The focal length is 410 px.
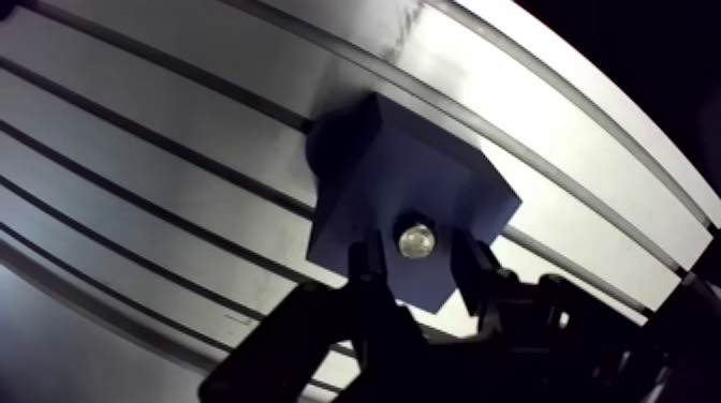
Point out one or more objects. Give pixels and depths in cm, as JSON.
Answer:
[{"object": "dark blue block", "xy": [371, 172], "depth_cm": 17.0}, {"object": "slotted aluminium table", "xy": [160, 117], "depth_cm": 23.3}]

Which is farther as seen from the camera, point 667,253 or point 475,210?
point 667,253

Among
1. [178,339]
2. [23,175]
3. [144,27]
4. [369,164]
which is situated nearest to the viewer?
[369,164]

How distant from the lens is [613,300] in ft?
0.950

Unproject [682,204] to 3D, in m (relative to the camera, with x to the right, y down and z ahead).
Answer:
(0.272, -0.001, 0.249)

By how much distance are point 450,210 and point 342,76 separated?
0.098 meters

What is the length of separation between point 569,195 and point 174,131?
0.260 meters

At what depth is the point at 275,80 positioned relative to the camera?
222 mm

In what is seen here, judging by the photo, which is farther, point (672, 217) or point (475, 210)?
point (672, 217)

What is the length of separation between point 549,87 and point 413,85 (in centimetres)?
8.4

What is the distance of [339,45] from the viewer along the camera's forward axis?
21.9 centimetres

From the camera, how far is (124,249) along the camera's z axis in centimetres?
28.4

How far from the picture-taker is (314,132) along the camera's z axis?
0.754 feet

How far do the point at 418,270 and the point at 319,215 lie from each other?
0.055 metres

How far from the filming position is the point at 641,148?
0.237 metres

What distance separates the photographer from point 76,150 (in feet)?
0.798

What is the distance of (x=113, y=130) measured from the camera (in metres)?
0.237

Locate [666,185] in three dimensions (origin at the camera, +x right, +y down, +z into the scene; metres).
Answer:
(0.247, -0.015, 0.245)
